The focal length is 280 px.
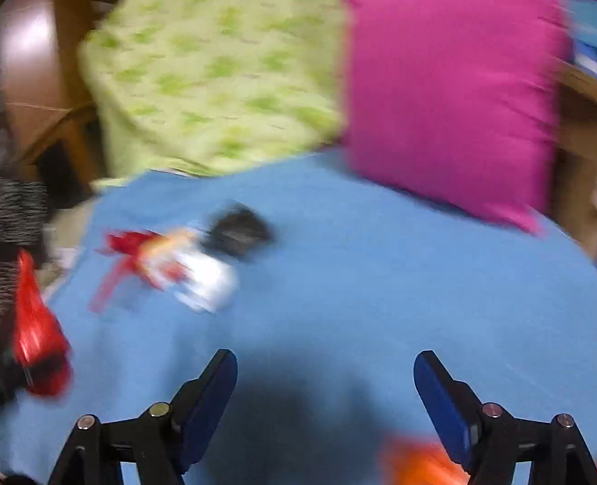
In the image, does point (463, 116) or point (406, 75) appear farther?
point (406, 75)

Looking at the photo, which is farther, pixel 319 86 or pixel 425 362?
pixel 319 86

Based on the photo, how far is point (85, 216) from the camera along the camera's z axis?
70.0 centimetres

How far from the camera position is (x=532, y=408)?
12.8cm

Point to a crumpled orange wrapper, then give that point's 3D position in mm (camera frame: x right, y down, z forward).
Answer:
[423, 470], at (72, 132, 111)

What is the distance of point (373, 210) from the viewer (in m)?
0.378

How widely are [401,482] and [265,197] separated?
458 mm

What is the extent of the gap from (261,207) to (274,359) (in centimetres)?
29.1

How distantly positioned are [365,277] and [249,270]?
134mm

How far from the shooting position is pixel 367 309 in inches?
9.56

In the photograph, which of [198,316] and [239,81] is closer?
[198,316]

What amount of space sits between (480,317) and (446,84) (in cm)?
25.6

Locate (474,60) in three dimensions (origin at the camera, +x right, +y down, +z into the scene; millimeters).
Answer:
(183, -210, 215)

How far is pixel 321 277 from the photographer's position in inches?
11.41

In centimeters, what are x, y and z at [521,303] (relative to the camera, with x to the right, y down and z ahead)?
(21.4, 5.3, 20.3)

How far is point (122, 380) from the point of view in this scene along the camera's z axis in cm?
23.4

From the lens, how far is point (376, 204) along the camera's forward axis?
0.388m

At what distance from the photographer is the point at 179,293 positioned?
1.082ft
